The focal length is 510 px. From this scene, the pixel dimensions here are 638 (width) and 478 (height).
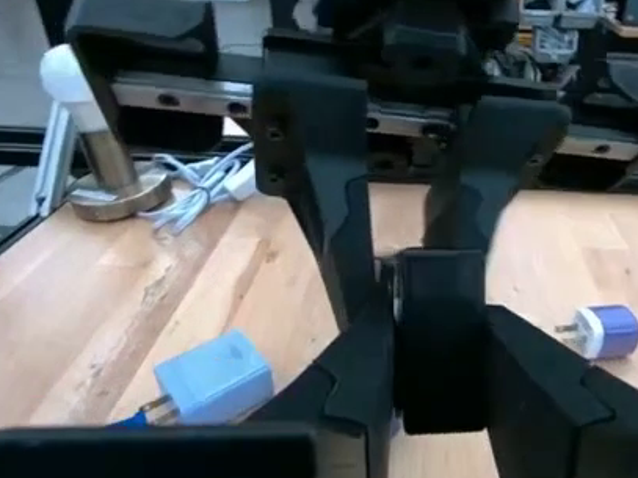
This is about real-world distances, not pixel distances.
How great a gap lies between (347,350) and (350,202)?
5.9 centimetres

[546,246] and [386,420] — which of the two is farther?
[546,246]

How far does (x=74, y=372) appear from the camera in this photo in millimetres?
350

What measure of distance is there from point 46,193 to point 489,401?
551 millimetres

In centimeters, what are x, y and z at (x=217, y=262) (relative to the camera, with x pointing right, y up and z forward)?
(-8.6, -2.0, 45.0)

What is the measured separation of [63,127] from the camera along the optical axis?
0.547m

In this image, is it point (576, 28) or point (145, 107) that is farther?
point (576, 28)

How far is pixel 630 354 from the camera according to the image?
0.323 metres

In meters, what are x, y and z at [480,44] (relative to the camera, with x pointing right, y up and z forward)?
(0.049, 0.060, 0.149)

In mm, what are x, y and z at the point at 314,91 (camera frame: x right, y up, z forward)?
(-1, 38, 131)

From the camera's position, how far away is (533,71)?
198.6cm

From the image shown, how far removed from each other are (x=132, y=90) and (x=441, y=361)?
119mm

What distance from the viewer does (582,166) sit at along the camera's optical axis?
18.2cm

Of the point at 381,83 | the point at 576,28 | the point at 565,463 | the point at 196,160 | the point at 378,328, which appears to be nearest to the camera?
the point at 565,463

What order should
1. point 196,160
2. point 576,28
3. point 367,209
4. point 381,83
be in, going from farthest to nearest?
1. point 576,28
2. point 196,160
3. point 381,83
4. point 367,209

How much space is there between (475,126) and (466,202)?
2.1 cm

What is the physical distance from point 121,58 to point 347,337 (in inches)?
4.42

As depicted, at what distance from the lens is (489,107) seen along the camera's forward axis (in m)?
0.133

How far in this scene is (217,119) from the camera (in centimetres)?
18.2

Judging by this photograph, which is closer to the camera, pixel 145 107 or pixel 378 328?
pixel 378 328

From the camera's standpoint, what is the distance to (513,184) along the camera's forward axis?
0.137 metres

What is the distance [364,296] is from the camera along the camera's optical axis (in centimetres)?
12.6

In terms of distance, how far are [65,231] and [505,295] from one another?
0.406 meters
